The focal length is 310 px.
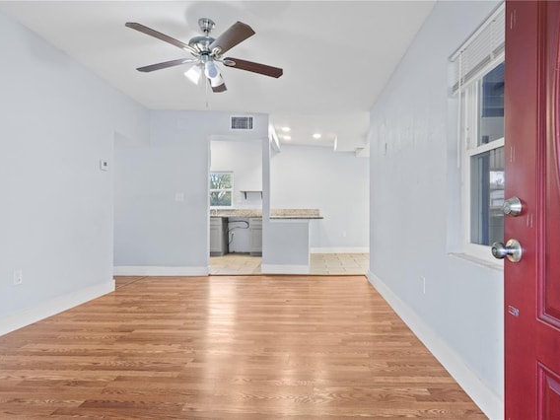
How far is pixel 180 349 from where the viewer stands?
7.35ft

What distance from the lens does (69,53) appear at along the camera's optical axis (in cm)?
312

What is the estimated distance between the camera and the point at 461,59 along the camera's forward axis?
1864 mm

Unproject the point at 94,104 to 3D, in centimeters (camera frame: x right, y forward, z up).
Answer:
(-207, 358, 119)

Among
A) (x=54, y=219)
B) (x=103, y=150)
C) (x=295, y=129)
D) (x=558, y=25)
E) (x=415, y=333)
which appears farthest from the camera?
(x=295, y=129)

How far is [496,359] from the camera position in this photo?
1.42 metres

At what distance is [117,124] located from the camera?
403cm

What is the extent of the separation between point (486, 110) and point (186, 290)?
3.57 m

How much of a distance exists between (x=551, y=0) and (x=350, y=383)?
5.98 ft

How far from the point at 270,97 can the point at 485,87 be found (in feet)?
9.11

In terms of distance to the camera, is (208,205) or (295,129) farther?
(295,129)

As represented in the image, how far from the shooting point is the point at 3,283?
2.52 metres

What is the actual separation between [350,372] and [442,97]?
186 centimetres

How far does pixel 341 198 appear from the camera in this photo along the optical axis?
7451 mm

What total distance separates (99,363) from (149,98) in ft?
11.2

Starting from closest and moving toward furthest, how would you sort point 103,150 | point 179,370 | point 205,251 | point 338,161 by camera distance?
point 179,370 → point 103,150 → point 205,251 → point 338,161

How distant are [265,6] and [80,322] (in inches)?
119

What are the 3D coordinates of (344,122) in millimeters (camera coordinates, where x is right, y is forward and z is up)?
(1086, 5198, 1462)

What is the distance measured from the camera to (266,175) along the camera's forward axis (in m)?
4.89

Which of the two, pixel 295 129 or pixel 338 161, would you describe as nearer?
pixel 295 129

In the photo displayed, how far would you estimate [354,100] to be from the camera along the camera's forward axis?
13.4ft

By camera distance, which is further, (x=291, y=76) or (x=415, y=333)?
(x=291, y=76)

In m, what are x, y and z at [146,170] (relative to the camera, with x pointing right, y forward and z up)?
(-2.03, 4.86, 0.61)
